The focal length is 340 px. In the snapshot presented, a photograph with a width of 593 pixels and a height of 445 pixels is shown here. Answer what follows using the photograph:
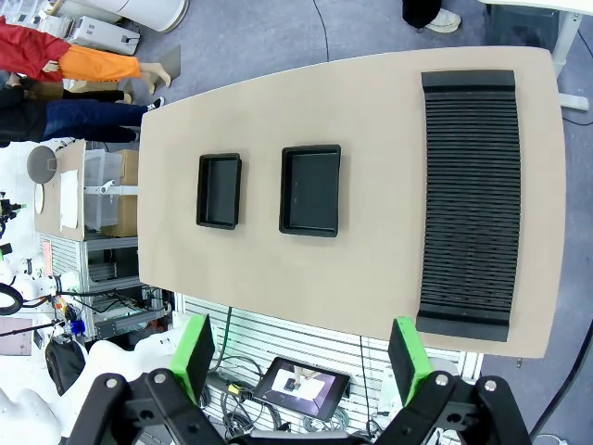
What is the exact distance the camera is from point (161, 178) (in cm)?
98.8

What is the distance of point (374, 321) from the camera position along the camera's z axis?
66.4 centimetres

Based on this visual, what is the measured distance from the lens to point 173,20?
2.177 meters

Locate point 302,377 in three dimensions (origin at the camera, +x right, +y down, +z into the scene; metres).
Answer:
(0.021, 0.410, 0.872)

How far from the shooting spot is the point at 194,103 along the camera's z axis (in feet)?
2.951

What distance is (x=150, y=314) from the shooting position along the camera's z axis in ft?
7.133

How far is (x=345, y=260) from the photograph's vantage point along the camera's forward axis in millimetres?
692

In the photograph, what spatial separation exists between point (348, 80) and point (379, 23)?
112.0cm

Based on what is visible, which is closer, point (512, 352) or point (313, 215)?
point (512, 352)

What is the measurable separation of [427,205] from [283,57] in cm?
152.0

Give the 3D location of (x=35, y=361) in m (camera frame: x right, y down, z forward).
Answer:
(-2.366, 1.176, 2.185)

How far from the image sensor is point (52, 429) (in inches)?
21.49

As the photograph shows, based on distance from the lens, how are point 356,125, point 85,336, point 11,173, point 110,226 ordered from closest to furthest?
point 356,125 → point 85,336 → point 110,226 → point 11,173

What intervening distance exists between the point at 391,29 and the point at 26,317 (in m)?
3.297

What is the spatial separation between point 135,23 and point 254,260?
317.2cm

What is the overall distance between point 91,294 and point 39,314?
3.408 ft

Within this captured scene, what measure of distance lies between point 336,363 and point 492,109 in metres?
0.732

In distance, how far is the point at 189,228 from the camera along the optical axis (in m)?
0.928

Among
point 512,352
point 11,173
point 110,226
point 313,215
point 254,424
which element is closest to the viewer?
point 512,352

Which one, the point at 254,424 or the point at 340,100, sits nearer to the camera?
the point at 340,100

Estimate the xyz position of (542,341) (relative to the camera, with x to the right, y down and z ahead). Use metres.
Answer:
(0.470, 0.208, 0.480)

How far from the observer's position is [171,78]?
7.333 feet

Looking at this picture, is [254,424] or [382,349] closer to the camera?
[382,349]
